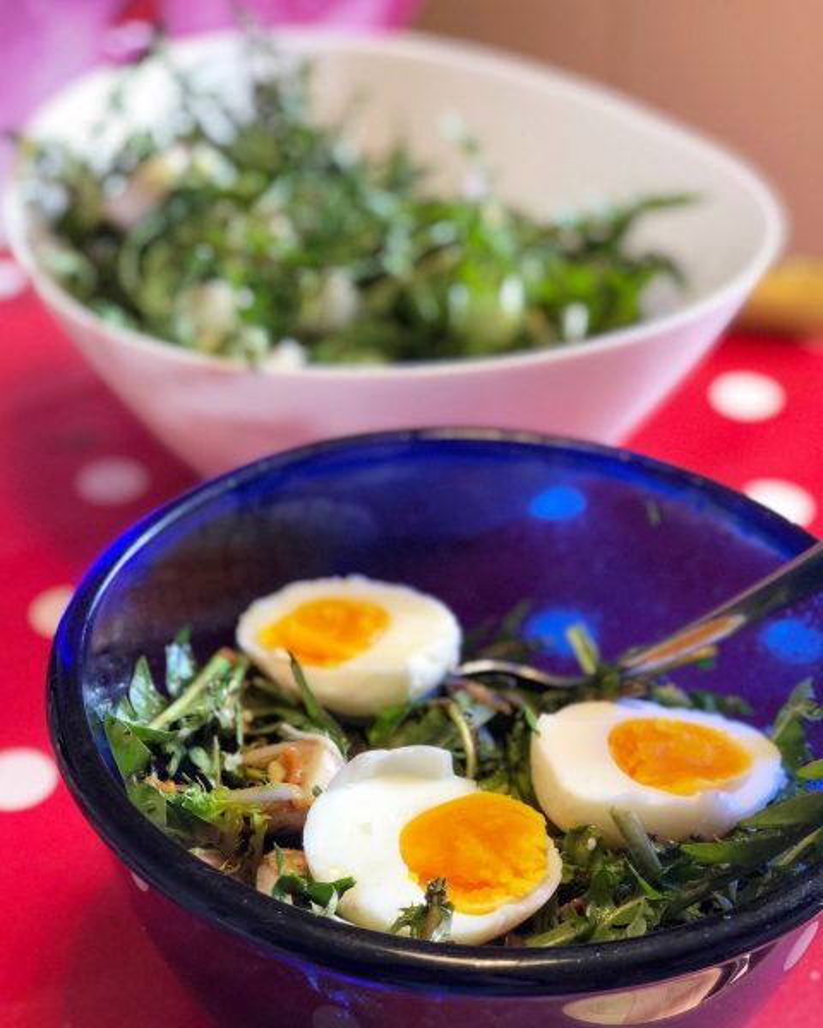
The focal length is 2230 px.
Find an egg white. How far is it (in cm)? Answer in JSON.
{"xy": [607, 787], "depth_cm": 47.2}
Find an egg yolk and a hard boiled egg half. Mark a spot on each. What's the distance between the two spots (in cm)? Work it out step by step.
Egg yolk: pixel (477, 850), depth ≈ 45.2 cm
Hard boiled egg half: pixel (427, 845), depth ≈ 45.6 cm
Difference in the image plane ≈ 1.0 cm
Depth difference = 45.6 - 45.2 = 0.4 cm
Total distance = √(difference in the image plane² + depth difference²) = √(1.0² + 0.4²) = 1.1 cm
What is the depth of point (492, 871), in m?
0.447
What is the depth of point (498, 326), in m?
0.652
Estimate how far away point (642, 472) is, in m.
0.540
